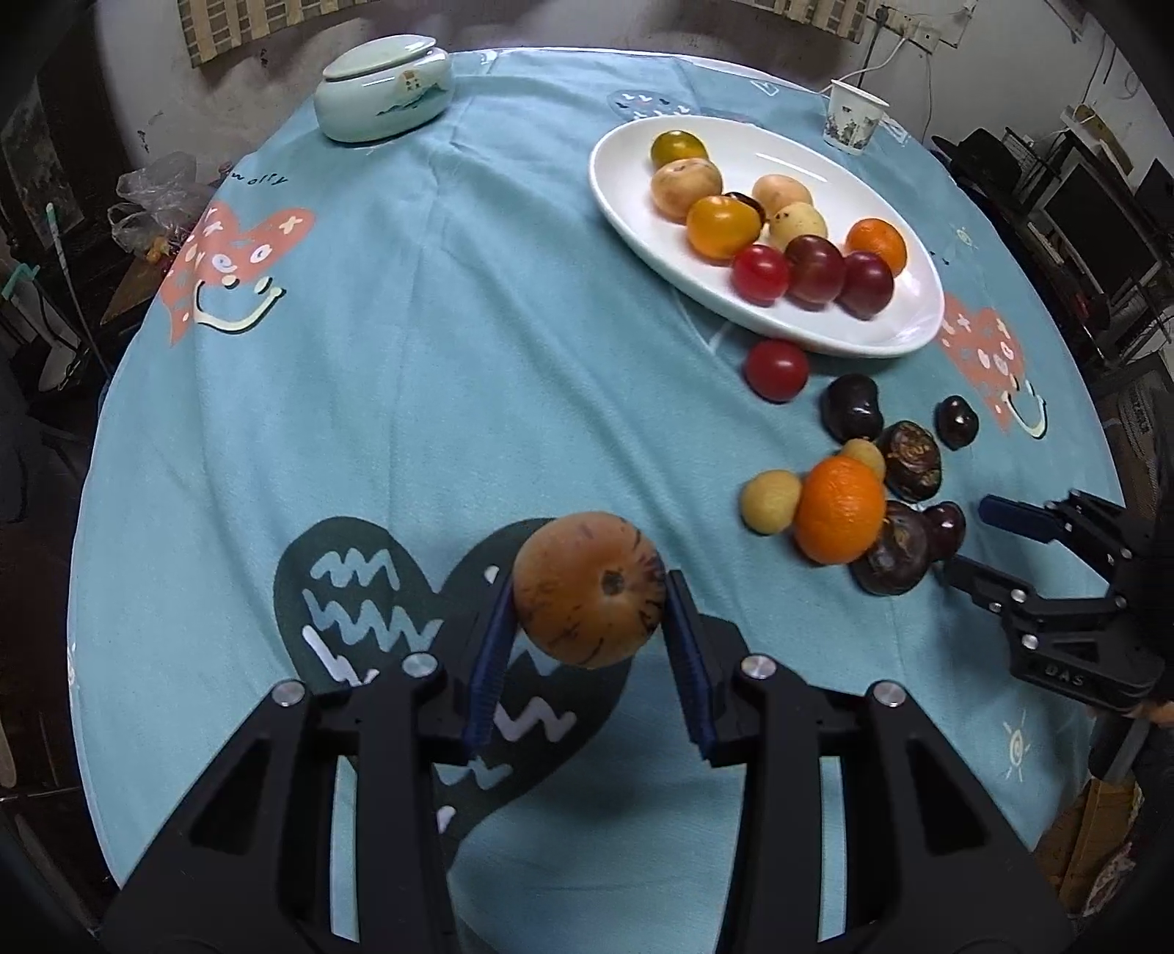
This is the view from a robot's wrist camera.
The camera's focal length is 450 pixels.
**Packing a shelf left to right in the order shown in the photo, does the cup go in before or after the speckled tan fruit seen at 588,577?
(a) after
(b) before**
(a)

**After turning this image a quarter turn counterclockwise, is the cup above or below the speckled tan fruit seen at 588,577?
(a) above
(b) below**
(a)

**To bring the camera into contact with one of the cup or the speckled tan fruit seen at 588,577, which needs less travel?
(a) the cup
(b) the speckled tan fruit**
(b)

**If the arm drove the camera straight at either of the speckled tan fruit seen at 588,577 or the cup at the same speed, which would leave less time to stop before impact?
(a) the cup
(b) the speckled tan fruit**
(b)

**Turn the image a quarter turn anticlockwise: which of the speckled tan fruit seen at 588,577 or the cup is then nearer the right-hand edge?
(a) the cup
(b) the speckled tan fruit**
(b)

